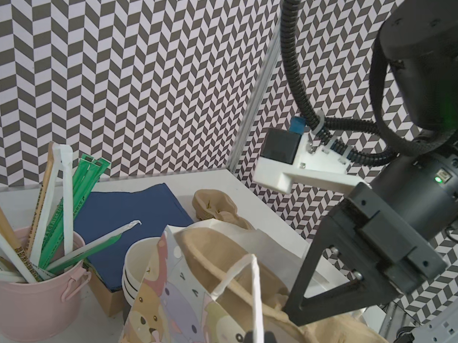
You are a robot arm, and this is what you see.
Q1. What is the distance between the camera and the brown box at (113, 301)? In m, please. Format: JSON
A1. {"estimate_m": 0.385}

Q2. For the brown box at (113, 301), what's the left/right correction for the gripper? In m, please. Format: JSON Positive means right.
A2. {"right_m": -0.209}

